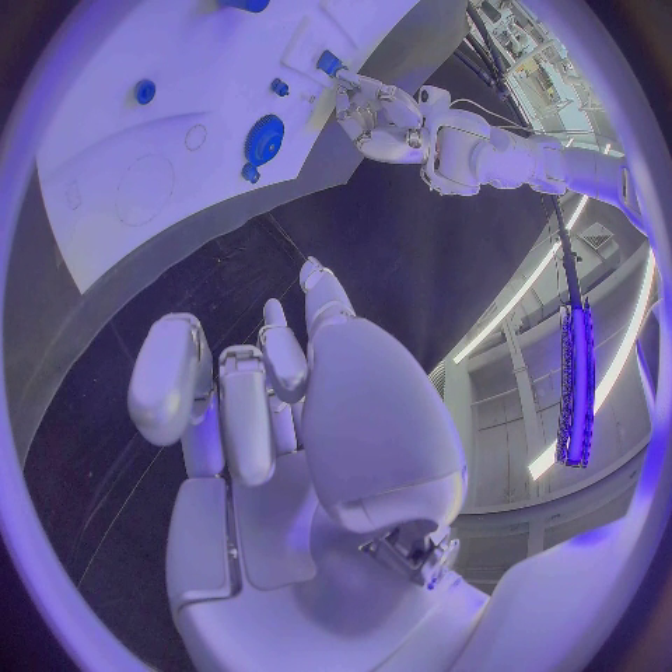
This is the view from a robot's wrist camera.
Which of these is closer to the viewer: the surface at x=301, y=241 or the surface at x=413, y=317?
surface at x=301, y=241

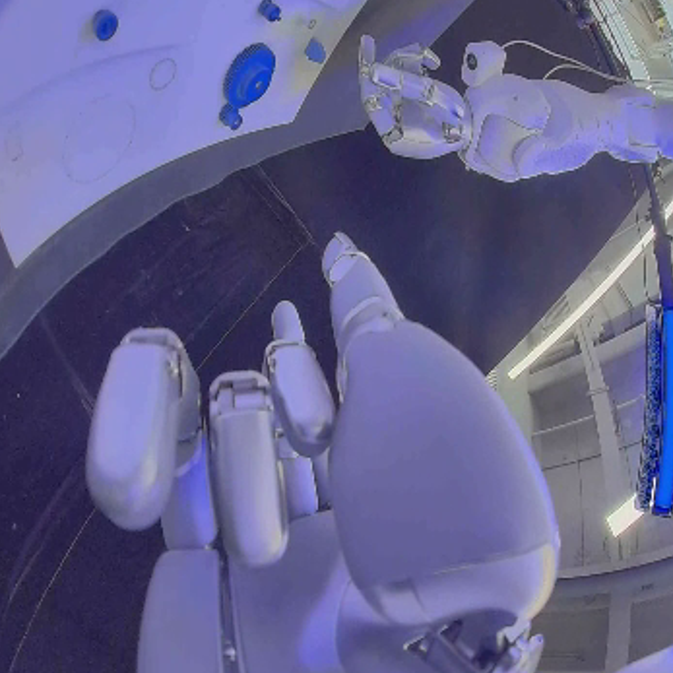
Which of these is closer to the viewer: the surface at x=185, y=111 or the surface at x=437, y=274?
surface at x=185, y=111

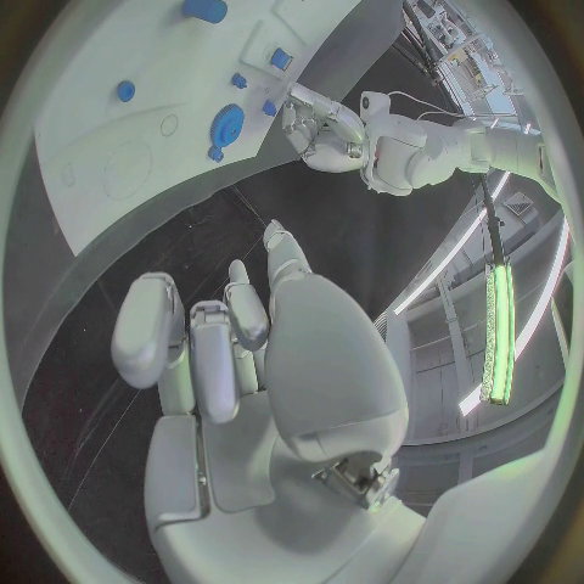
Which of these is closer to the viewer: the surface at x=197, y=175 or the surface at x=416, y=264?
surface at x=197, y=175

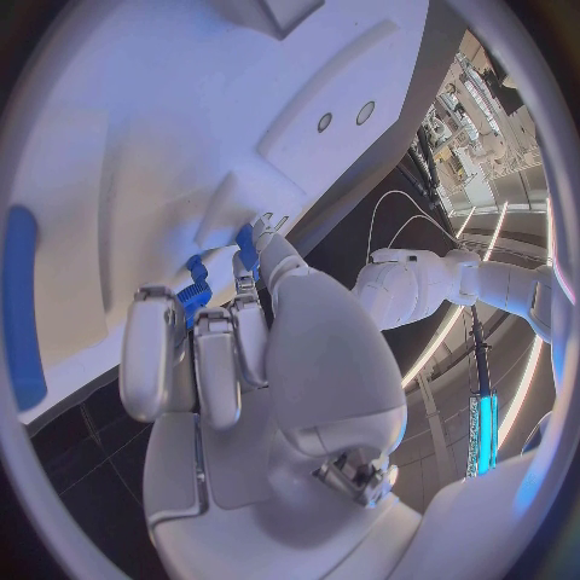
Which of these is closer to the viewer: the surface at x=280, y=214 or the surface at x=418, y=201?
surface at x=280, y=214

